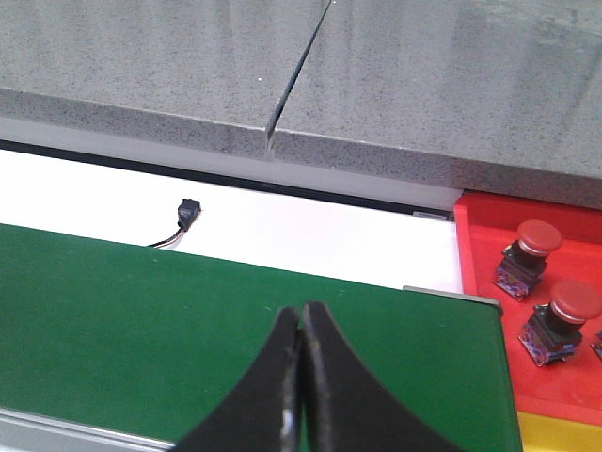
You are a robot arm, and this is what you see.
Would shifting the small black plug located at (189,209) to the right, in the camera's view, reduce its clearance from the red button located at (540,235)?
yes
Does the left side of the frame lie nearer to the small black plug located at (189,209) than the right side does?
yes
